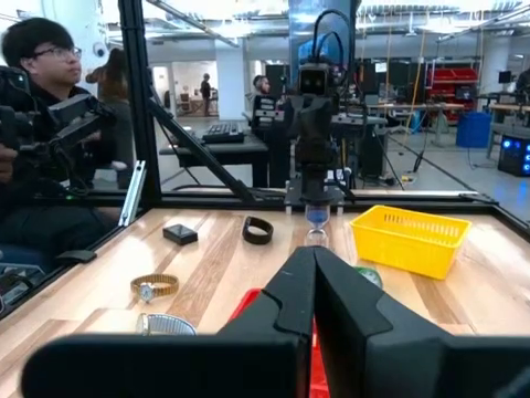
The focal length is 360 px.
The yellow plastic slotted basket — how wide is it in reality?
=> 14.0 centimetres
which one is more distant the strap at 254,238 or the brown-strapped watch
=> the strap
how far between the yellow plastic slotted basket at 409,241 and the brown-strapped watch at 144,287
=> 35.1 centimetres
